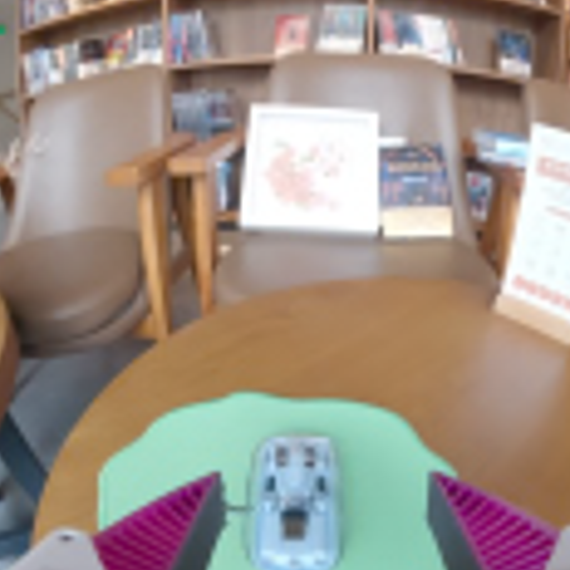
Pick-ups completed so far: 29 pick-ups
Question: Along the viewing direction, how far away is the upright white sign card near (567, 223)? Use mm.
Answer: 374 mm

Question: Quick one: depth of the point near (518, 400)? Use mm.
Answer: 333 mm

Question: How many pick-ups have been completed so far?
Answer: 29 pick-ups

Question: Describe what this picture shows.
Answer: A gripper reaches over a round table where a small pale car-shaped object rests on a mat, with chairs and bookshelves behind.

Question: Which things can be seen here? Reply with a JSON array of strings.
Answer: ["wooden table", "green mat", "small pale car-shaped object", "gripper fingers", "chairs", "white-framed picture", "book", "white sign", "bookshelves"]

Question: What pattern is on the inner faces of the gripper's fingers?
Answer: They have a pattern of parallel ridges or stripes.

